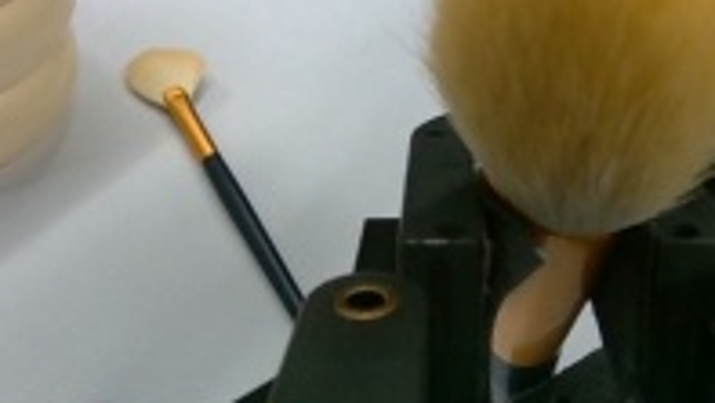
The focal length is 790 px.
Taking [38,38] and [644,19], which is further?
[38,38]

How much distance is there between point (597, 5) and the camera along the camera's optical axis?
5.4 centimetres

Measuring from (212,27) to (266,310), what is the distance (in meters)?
0.134

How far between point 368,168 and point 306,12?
0.296ft

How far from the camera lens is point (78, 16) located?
0.322m

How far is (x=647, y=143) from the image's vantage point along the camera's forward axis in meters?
0.059

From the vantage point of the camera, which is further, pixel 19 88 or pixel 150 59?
pixel 150 59

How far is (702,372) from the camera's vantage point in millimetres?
74

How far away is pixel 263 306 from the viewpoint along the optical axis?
262mm

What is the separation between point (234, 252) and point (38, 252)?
58mm

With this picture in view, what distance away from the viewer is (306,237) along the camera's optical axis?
28.1cm

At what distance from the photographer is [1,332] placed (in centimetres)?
24.0

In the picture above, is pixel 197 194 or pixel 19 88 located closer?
pixel 19 88

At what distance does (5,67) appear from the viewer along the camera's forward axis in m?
0.237

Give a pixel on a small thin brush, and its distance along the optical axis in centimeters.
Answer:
[205,161], 28.5 centimeters

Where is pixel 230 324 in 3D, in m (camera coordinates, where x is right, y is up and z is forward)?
(-0.038, -0.037, 0.256)

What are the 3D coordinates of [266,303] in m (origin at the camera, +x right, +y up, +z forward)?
(-0.028, -0.032, 0.263)

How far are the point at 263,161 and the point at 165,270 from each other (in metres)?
0.057
